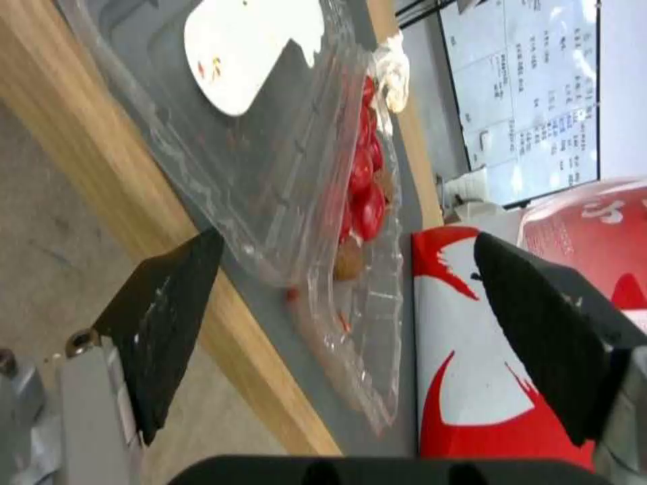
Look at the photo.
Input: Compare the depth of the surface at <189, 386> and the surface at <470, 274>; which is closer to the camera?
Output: The surface at <470, 274>.
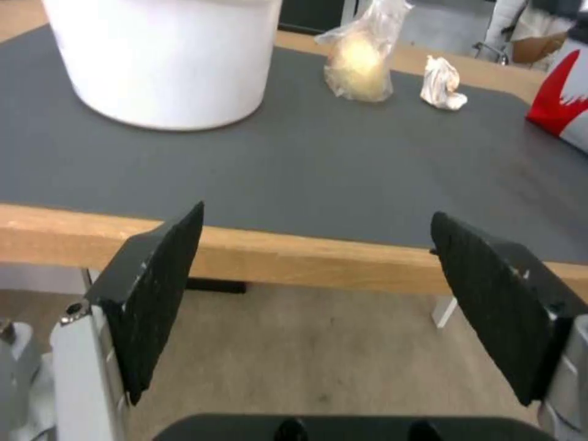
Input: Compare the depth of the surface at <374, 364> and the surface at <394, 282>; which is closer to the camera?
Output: The surface at <394, 282>.
